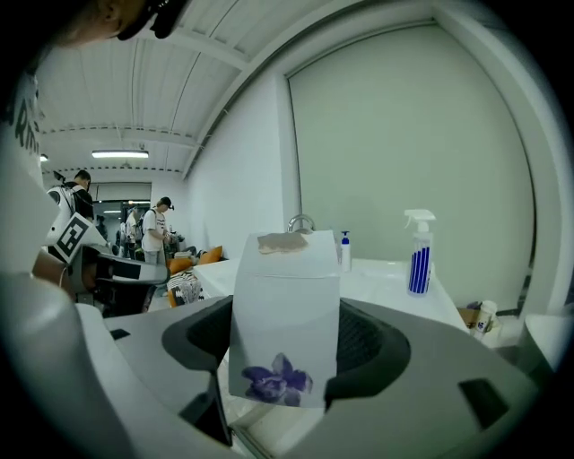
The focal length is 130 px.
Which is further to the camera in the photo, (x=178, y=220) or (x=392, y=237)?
(x=178, y=220)

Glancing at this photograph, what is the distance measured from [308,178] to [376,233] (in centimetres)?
57.9

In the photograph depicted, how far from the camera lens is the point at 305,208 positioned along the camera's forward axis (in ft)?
3.191

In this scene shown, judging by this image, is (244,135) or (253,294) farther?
(244,135)

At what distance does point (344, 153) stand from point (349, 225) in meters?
0.453

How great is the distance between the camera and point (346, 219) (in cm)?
77.5

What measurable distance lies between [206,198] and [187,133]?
1.462m

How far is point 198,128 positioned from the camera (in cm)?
188.8

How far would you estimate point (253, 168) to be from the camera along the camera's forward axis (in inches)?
43.22

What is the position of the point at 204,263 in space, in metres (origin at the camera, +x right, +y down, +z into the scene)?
(-0.967, 0.388, 1.500)

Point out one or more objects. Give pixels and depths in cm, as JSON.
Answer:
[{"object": "white box", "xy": [287, 305], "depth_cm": 6.8}]

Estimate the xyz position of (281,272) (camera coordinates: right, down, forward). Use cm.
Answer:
(-0.2, 2.4, 7.7)

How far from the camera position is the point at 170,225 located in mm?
3214

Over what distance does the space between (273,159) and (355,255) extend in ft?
2.813

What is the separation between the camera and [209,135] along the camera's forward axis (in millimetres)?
1986

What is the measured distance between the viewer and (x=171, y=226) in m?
3.234

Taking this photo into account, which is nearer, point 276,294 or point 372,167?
point 276,294

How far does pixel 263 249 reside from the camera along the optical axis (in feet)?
0.286
